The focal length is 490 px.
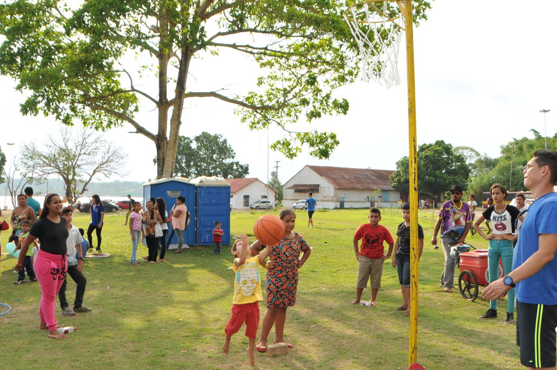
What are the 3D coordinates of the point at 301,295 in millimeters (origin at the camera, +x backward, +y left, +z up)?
(-9416, -445, -2137)

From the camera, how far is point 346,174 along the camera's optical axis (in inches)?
2895

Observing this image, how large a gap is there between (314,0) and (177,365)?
531 inches

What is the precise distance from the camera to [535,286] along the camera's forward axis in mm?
3681

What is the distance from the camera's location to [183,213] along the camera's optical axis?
48.3 ft

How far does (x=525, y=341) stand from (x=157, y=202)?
438 inches

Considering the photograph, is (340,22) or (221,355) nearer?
(221,355)

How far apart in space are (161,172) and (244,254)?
575 inches

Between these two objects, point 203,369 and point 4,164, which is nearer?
point 203,369

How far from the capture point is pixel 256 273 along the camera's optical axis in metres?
5.68

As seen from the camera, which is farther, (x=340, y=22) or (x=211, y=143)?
(x=211, y=143)

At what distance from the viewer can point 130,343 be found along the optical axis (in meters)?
6.35

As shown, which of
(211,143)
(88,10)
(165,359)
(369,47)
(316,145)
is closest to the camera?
(369,47)

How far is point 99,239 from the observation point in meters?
15.2

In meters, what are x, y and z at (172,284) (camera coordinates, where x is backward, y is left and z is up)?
(-10.46, 2.25, -2.13)

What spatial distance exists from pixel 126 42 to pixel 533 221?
1436 cm

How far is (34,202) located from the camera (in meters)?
12.1

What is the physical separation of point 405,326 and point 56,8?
595 inches

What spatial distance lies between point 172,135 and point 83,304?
11605mm

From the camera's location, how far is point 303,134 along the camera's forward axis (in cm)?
1933

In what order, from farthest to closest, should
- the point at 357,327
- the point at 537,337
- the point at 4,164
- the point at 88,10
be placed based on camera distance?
the point at 4,164, the point at 88,10, the point at 357,327, the point at 537,337

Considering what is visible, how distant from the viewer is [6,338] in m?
6.55

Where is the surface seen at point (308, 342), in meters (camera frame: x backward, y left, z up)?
(-6.38, -0.40, -2.08)
